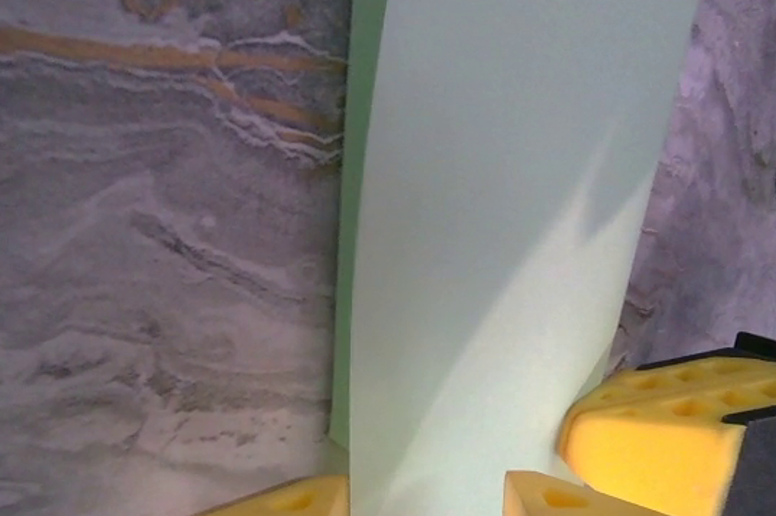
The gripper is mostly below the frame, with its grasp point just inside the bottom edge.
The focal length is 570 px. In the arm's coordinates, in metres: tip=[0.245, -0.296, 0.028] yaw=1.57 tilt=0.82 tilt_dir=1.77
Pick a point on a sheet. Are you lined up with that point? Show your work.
Sheet: at (509, 203)
Going straight down, the gripper lands at: (374, 471)
Offset right in the image ~ 0.034 m
Offset up in the image ~ 0.045 m
Image right, in the arm's axes = (cos(yaw), sin(yaw)) = (cos(1.57), sin(1.57)) = (0.001, 1.000)
Image up, in the arm's axes = (-sin(yaw), cos(yaw)) = (-1.000, 0.001)
Move = offset right * image right + offset up * image up = 0.034 * (0.001, 1.000) + 0.045 * (-1.000, 0.001) = (-0.045, 0.034) m
New position = tip + move = (0.245, -0.296) + (-0.045, 0.034) = (0.200, -0.262) m
Length of the move = sqrt((-0.045)**2 + 0.034**2) = 0.056 m
Lined up (within 0.02 m)? 0.056 >= 0.02, so no
